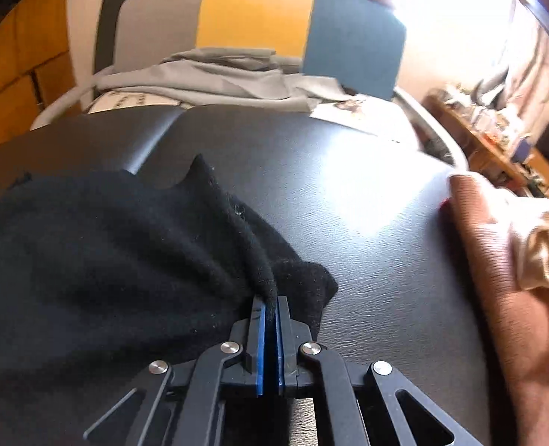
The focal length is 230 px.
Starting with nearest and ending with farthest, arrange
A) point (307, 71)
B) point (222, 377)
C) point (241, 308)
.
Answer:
point (222, 377) < point (241, 308) < point (307, 71)

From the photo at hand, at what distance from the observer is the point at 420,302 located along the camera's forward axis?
153mm

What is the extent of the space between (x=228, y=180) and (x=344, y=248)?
0.385 ft

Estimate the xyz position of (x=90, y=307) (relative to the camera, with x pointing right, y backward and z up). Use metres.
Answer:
(-0.127, -0.113, -0.055)

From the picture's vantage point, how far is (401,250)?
7.19 inches

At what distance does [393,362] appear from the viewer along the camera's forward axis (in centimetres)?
12.1

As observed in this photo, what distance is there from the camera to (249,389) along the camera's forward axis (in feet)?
0.190

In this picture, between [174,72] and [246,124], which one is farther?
[174,72]

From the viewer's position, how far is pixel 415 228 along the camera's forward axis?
8.00 inches

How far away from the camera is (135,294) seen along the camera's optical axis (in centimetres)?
12.6

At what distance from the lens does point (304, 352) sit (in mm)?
73

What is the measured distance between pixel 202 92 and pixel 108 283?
0.563m

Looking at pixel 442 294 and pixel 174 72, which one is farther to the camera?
pixel 174 72

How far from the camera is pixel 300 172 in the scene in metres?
0.225

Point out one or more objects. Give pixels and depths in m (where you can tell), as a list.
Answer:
- rust-brown knitted garment (500, 278)
- dark leather-look tabletop (362, 189): 0.224 m

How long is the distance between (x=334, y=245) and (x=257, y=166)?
108 millimetres

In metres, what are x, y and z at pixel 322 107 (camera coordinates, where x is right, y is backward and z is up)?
(0.128, -0.543, 0.306)

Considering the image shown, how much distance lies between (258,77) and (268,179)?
548 millimetres
